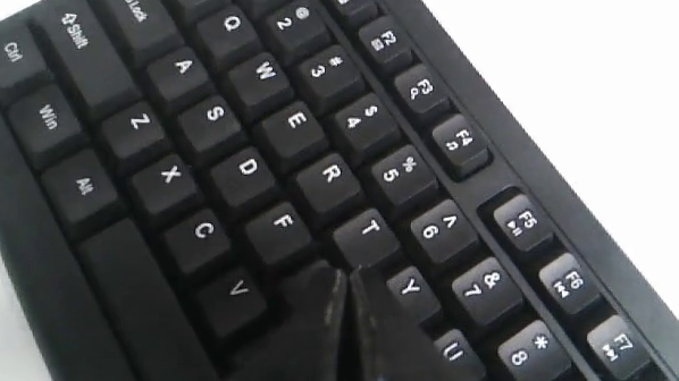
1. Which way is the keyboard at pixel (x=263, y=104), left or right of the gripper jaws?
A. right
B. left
B
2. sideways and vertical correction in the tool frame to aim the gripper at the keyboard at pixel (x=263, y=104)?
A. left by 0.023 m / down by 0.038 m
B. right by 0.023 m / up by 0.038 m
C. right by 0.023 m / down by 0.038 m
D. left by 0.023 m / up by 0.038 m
D
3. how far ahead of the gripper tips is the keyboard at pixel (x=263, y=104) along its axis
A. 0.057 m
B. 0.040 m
A
